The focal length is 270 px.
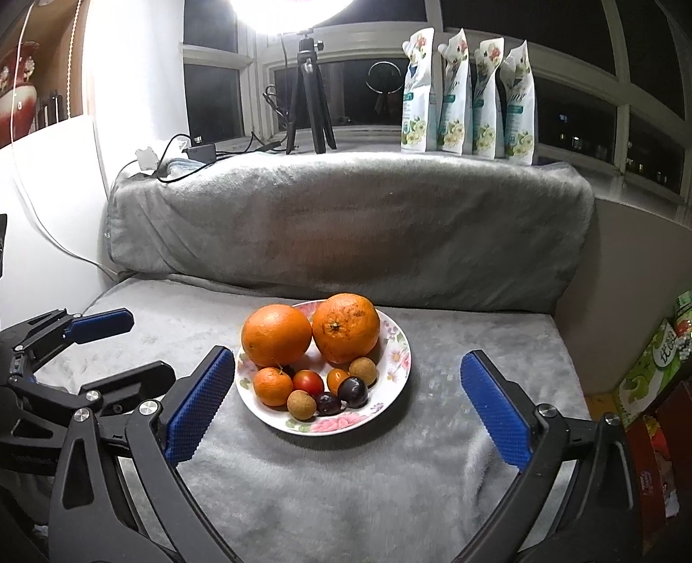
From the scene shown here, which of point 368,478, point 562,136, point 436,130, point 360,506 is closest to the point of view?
point 360,506

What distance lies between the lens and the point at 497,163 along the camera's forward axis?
0.889 ft

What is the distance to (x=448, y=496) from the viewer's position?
156 millimetres

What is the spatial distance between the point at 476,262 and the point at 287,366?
0.249 metres

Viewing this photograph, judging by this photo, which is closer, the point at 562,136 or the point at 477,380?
the point at 477,380

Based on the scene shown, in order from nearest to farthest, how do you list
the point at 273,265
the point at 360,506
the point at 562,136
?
the point at 360,506 < the point at 273,265 < the point at 562,136

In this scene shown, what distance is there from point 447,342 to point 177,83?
0.870 meters

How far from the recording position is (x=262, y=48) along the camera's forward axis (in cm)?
76.5

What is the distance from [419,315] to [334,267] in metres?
0.126

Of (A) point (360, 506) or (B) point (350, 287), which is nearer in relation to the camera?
(A) point (360, 506)

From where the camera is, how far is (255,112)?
3.020 ft

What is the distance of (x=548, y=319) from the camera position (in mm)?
305

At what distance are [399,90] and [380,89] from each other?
7.4 cm

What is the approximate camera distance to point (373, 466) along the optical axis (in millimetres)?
190

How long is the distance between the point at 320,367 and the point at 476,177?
0.880 ft

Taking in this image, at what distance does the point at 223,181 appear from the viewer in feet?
1.062

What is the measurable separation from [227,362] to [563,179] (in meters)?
0.372

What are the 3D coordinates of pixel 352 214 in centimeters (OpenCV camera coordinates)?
(0.8, -7.7, 30.9)

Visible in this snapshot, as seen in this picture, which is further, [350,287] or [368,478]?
[350,287]

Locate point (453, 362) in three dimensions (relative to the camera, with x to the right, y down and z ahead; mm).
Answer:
(119, 89, 278)

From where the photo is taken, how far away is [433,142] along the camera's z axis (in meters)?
0.404

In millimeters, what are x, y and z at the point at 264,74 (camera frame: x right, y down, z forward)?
(-332, -832, 844)

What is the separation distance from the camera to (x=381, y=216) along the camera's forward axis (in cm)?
30.5
